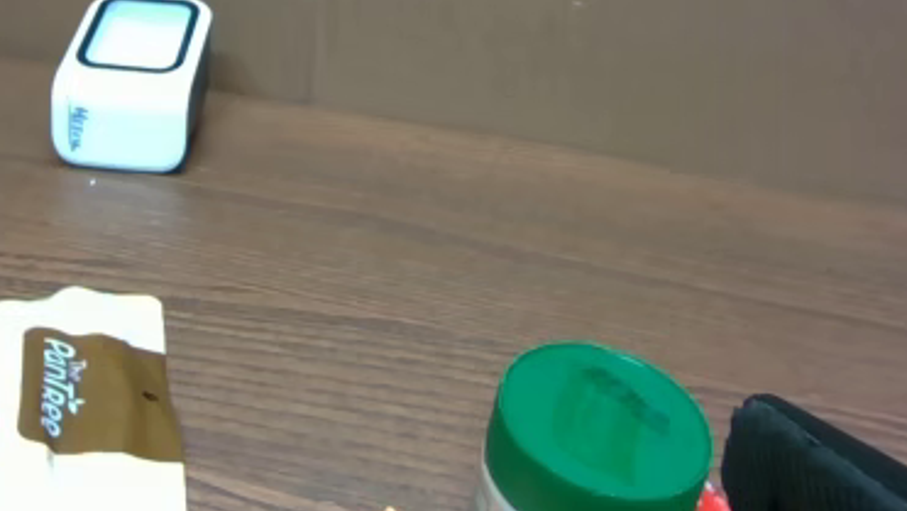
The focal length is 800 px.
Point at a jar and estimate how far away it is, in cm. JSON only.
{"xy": [597, 451], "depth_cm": 23.6}
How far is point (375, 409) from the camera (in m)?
0.352
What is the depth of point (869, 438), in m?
0.359
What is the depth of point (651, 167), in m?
0.602
